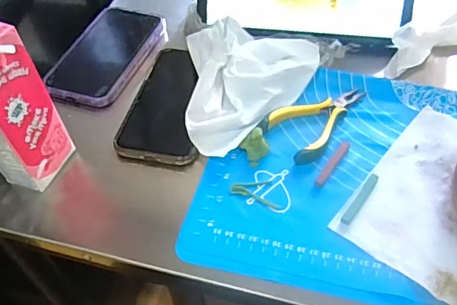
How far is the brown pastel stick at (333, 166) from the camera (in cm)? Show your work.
Edge pixels: (348, 142), (315, 187)
Real span across the line of sight ≈ 5.0 cm
Apparent span = √((348 − 315)² + (187 − 142)²) = 56 px
Focal length ≈ 450 px
Depth = focal length × real span ÷ apparent span = 450 × 5.0 ÷ 56 = 40.2 cm
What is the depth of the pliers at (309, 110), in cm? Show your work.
Edge pixels: (358, 90), (294, 162)
Real span across the line of sight ≈ 9.5 cm
Apparent span = √((358 − 294)² + (162 − 90)²) = 96 px
Depth = focal length × real span ÷ apparent span = 450 × 9.5 ÷ 96 = 44.5 cm
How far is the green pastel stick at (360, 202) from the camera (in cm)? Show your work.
Edge pixels: (376, 174), (343, 224)
Real span across the line of sight ≈ 5.2 cm
Apparent span = √((376 − 343)² + (224 − 174)²) = 60 px
Depth = focal length × real span ÷ apparent span = 450 × 5.2 ÷ 60 = 39.0 cm
